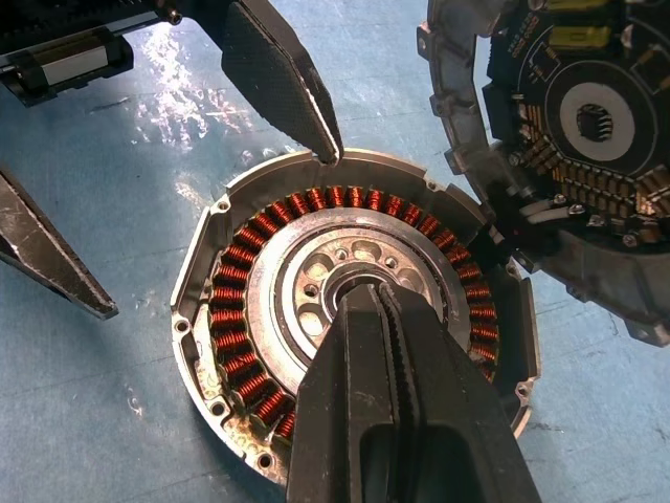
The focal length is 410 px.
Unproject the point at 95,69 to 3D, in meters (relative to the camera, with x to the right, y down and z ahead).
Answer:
(-0.069, -0.053, 0.119)

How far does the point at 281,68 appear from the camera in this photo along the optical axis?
111 millimetres

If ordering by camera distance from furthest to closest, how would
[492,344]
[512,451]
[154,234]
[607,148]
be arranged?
[154,234]
[492,344]
[607,148]
[512,451]

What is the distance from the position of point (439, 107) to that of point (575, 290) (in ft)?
0.198

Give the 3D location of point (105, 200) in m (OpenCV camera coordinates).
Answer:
(-0.078, -0.018, 0.141)

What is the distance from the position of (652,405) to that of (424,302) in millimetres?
115

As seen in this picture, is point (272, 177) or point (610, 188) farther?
point (272, 177)

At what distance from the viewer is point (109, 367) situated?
0.116 m

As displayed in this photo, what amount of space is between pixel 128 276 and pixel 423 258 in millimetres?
92

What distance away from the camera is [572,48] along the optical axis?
0.262ft

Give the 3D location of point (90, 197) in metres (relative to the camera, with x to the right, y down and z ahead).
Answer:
(-0.082, -0.019, 0.140)

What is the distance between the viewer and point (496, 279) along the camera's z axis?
12.7 centimetres

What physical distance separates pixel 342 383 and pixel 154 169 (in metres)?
0.119

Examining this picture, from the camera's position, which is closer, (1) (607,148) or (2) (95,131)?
(1) (607,148)

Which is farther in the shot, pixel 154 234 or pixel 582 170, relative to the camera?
pixel 154 234

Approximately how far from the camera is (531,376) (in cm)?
10.9

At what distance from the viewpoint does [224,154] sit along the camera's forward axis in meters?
0.160

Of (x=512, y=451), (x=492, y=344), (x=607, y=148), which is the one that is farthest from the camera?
(x=492, y=344)

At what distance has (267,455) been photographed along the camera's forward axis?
0.095m

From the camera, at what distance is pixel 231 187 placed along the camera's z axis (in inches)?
4.52

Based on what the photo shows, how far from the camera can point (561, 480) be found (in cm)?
12.1

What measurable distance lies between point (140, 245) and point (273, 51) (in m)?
0.074

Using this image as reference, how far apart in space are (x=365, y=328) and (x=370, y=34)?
18.4cm
